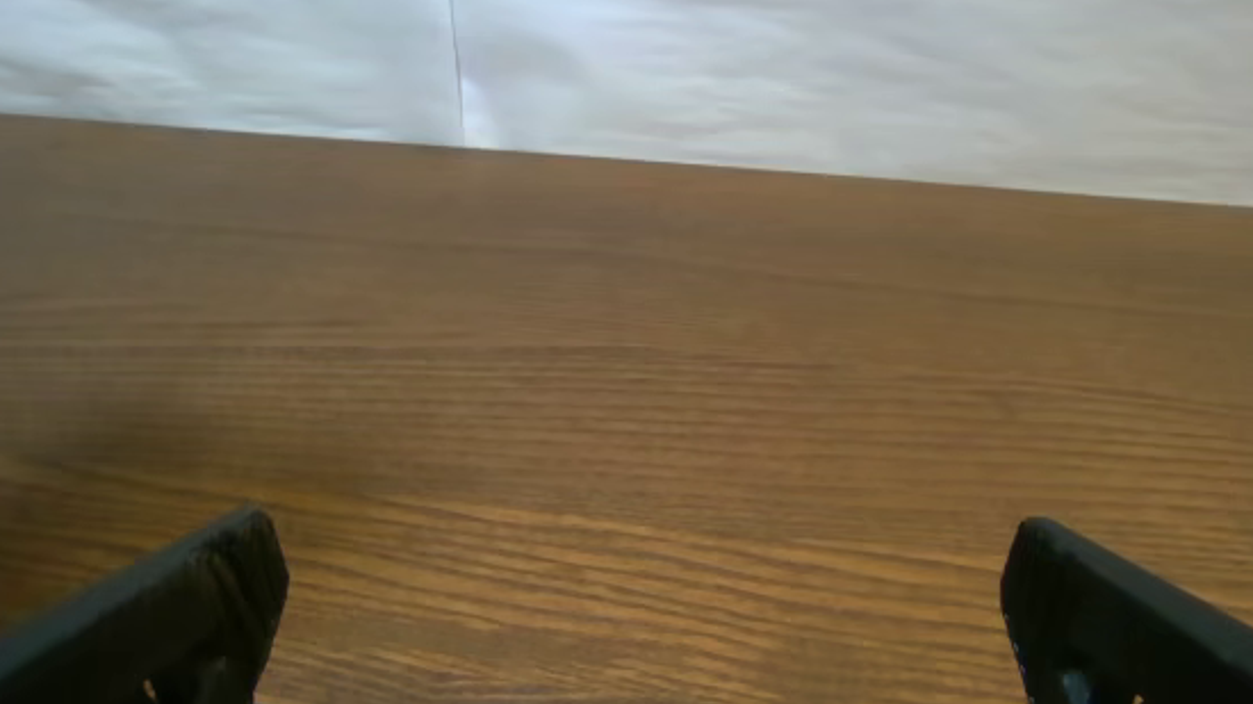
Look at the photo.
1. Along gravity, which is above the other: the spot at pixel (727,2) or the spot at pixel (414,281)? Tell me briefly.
The spot at pixel (727,2) is higher.
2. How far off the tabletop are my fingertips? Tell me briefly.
I'd estimate 16.3 cm.
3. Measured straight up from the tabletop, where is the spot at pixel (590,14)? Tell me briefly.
Its height is 11.5 cm.
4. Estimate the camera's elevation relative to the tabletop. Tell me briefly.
It's 24.5 cm up.
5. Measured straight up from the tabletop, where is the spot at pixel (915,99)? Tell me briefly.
Its height is 6.6 cm.
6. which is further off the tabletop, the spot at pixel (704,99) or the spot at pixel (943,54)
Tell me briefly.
The spot at pixel (943,54) is higher.
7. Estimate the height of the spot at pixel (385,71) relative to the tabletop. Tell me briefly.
Its height is 6.1 cm.
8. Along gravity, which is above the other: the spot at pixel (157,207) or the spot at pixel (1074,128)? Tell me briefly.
It's the spot at pixel (1074,128).
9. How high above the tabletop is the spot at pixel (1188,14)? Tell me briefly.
It's 14.0 cm up.
